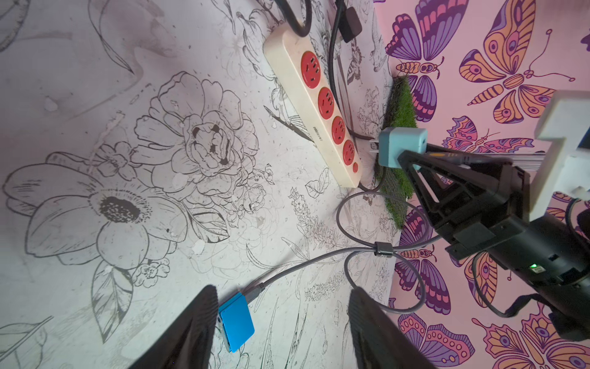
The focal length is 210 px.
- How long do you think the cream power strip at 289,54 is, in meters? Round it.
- 0.24 meters
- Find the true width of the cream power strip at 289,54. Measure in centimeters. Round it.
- 5 centimeters
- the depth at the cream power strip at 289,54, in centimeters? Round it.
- 21 centimeters
